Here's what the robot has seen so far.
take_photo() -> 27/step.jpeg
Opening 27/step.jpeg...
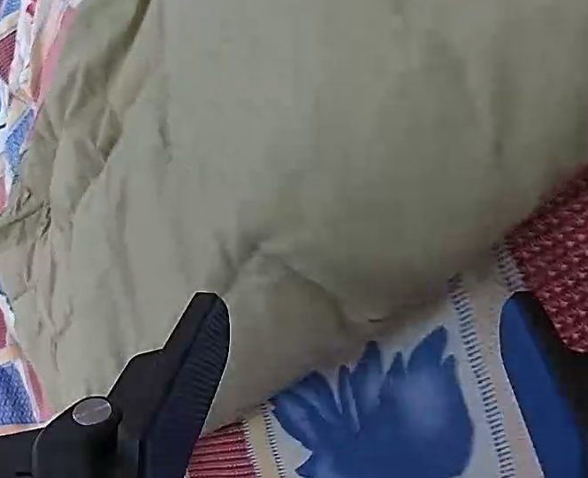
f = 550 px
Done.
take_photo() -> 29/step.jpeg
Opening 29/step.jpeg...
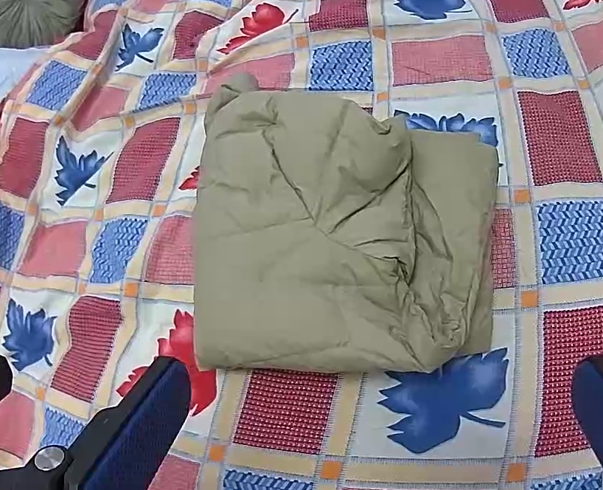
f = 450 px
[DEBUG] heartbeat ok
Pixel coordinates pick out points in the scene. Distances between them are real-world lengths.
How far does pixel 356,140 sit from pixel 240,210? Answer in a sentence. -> The estimated distance from pixel 356,140 to pixel 240,210 is 0.132 metres.
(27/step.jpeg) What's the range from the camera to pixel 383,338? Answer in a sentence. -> Pixel 383,338 has a depth from the camera of 0.231 metres.
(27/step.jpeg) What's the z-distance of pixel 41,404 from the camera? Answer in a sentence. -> The depth of pixel 41,404 is 0.719 metres.
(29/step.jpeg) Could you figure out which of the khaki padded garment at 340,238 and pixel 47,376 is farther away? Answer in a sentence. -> Out of the khaki padded garment at 340,238 and pixel 47,376, the one further from the camera is pixel 47,376.
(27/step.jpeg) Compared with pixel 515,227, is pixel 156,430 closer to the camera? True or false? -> true
